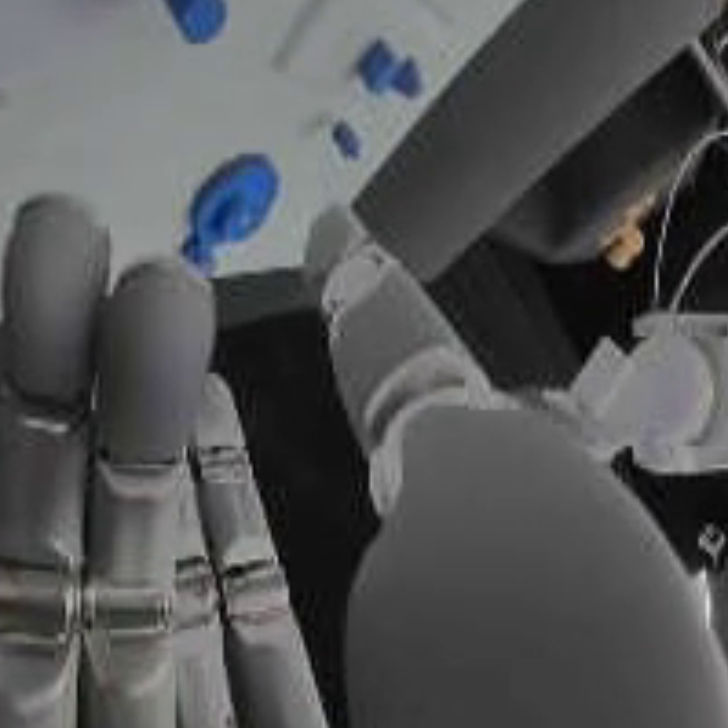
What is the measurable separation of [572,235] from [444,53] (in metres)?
1.264

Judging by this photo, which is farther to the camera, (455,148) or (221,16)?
(455,148)

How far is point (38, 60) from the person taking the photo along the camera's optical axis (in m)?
0.153

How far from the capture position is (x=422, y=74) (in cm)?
34.1

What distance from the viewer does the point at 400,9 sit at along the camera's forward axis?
263 mm

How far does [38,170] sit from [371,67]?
180 mm

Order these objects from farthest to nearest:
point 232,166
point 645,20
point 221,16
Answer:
point 645,20 → point 232,166 → point 221,16

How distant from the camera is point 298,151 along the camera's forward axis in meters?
0.327

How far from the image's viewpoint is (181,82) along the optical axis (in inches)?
8.45

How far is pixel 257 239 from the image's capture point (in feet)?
1.263

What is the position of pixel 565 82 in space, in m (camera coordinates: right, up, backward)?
(0.222, 0.257, -0.504)

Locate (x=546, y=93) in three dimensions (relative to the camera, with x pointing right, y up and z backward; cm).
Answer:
(19.9, 24.2, -50.3)

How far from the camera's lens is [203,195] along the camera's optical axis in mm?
284

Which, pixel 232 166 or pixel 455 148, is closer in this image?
pixel 232 166

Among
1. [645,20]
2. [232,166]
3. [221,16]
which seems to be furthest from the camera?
[645,20]

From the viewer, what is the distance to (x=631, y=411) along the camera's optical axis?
38.4 cm

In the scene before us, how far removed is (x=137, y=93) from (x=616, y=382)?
0.377 m

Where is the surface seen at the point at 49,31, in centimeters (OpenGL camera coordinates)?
(-11.2, 10.5, -14.8)

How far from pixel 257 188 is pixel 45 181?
0.436 feet

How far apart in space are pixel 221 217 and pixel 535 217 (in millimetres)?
1302

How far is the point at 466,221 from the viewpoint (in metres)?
0.741

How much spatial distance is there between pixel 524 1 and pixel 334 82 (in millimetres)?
164
